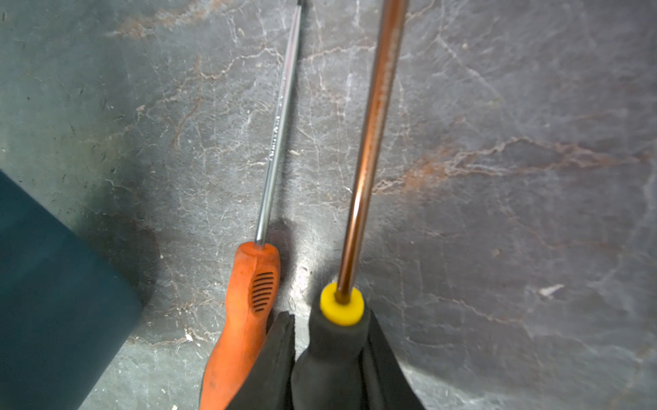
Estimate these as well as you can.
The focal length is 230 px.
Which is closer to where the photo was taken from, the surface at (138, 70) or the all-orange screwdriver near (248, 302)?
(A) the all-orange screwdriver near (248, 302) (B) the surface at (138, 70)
(A) the all-orange screwdriver near (248, 302)
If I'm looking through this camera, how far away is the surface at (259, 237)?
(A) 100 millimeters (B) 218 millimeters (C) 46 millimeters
(A) 100 millimeters
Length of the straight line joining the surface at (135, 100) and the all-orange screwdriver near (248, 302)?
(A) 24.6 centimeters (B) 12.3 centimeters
(B) 12.3 centimeters
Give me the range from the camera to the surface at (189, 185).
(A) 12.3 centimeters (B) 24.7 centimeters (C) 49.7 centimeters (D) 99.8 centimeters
(A) 12.3 centimeters
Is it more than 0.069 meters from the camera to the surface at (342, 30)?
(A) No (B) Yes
(B) Yes
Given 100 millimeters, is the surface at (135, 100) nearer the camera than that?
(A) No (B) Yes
(A) No
